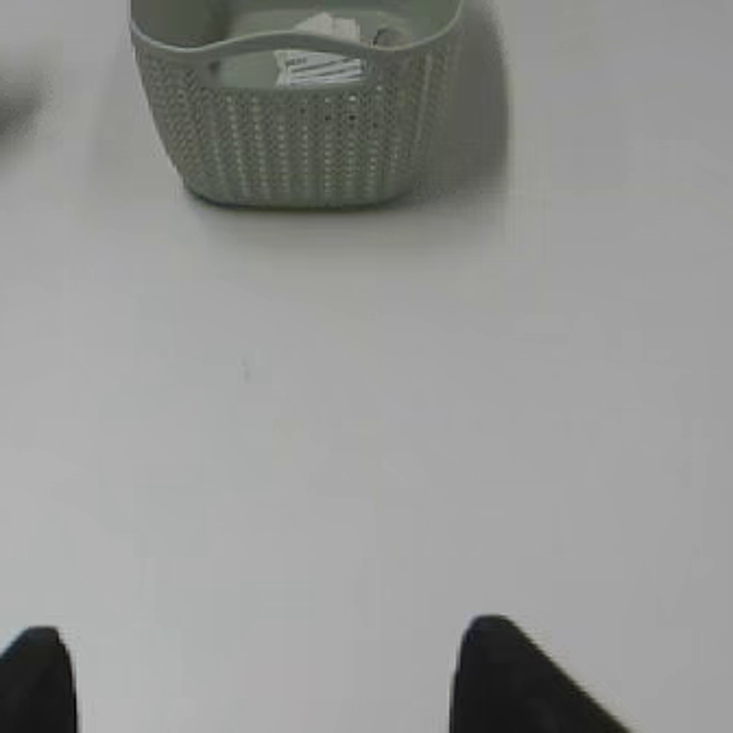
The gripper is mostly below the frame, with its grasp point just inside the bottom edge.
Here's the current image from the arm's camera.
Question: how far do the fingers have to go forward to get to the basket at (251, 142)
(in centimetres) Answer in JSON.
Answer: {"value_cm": 40}

